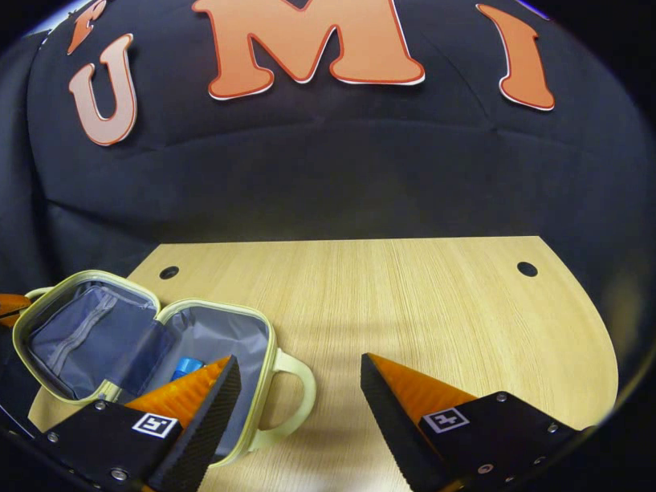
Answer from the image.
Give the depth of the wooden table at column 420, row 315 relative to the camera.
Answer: It's roughly 40.6 centimetres from the lens.
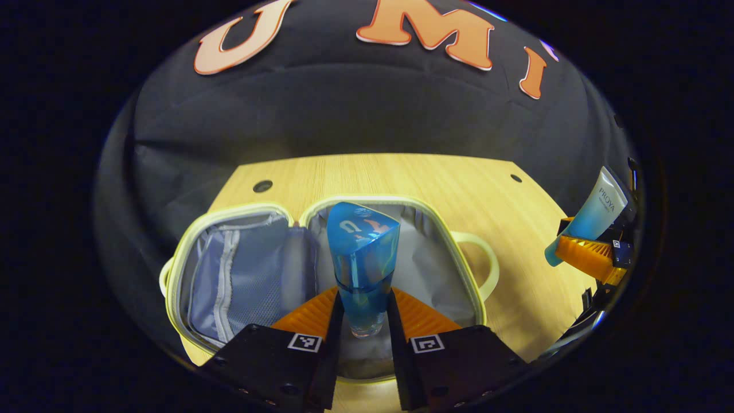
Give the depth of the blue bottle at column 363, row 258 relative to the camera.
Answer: It's roughly 8.3 centimetres from the lens.
